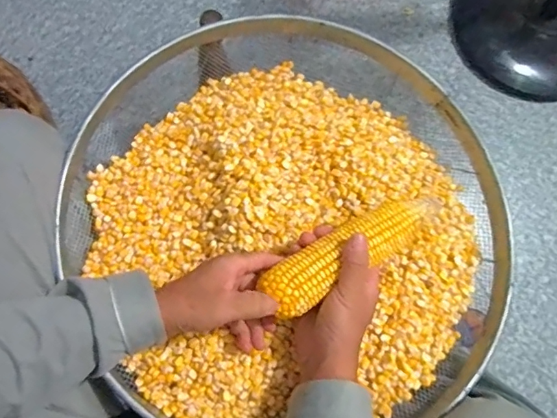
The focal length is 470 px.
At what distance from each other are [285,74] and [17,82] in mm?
377

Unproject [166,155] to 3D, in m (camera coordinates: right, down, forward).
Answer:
(-0.142, -0.067, 0.570)

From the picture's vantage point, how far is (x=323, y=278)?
46.0 cm

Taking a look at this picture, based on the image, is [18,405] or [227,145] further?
[227,145]

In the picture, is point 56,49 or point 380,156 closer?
point 380,156

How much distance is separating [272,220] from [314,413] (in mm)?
203

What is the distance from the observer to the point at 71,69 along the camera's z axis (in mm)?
961

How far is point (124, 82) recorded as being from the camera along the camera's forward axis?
523 mm

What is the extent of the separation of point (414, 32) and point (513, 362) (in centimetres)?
70.7

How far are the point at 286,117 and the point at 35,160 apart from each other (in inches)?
11.45

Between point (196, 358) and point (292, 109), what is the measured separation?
0.32 m

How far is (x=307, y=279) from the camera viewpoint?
45.4cm

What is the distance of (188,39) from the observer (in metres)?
0.56

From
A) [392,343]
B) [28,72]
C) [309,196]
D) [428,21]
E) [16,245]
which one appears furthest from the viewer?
[428,21]

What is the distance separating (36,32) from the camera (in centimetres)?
97.2

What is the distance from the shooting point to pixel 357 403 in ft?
1.41

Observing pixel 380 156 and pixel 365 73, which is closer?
pixel 380 156

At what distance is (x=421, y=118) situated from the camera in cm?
101.1

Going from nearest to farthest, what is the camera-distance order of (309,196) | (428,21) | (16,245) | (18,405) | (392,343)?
(18,405)
(16,245)
(392,343)
(309,196)
(428,21)

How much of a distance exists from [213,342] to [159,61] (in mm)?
335

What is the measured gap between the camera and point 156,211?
0.54 m

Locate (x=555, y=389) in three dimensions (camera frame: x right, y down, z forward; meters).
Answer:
(0.512, 0.339, 0.930)

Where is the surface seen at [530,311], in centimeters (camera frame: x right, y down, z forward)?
(48.4, 19.9, 96.5)
